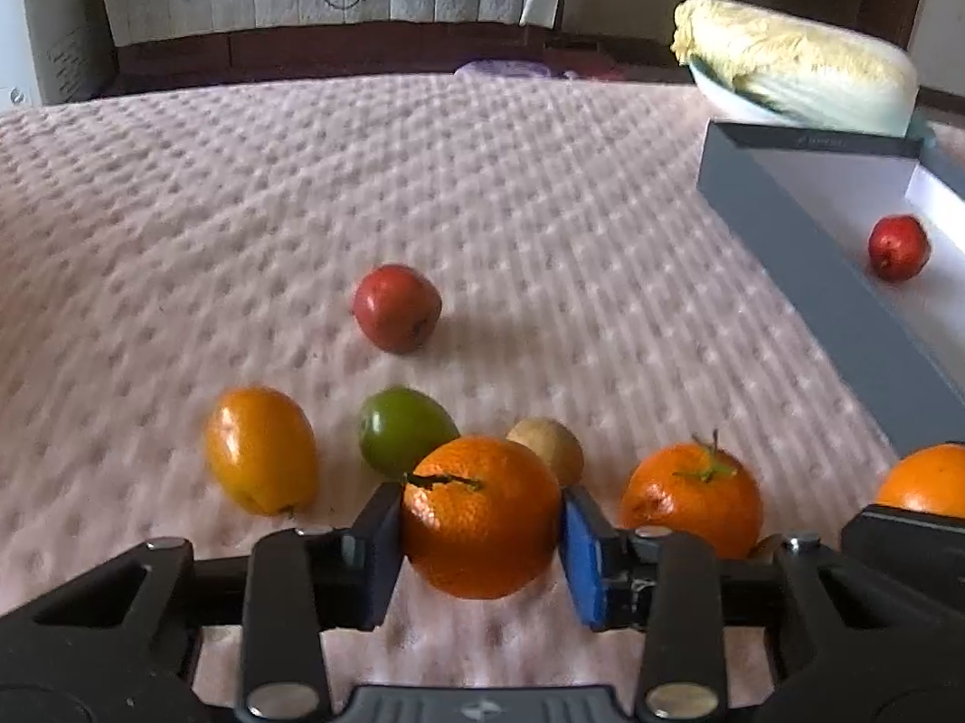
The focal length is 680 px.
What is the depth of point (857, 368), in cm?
24.1
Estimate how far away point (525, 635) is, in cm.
16.7
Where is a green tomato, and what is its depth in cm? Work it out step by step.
Position in the image: (402, 426)
Edge pixels: (362, 456), (434, 401)
Size in the image = sqrt((434 - 362)^2 + (456 - 401)^2) = 91 px
Physical size ≈ 2.7 cm
Distance from the camera = focal length * physical size / size in the image = 680 * 2.7 / 91 = 20.2 cm
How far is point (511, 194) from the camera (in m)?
0.346
